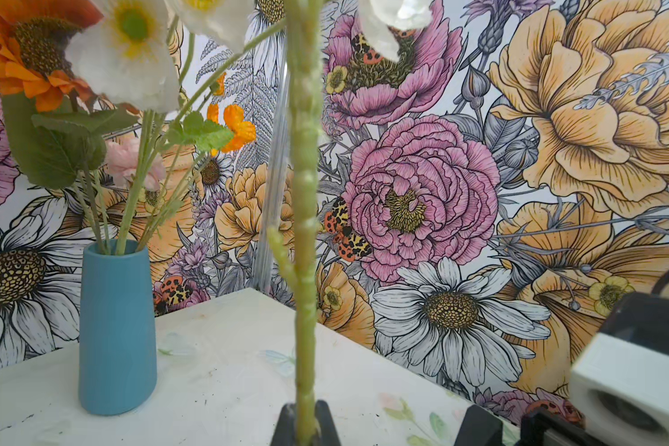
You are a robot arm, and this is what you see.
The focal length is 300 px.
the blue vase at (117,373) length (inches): 8.2
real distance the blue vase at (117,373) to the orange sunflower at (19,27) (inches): 14.1
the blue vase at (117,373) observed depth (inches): 15.7
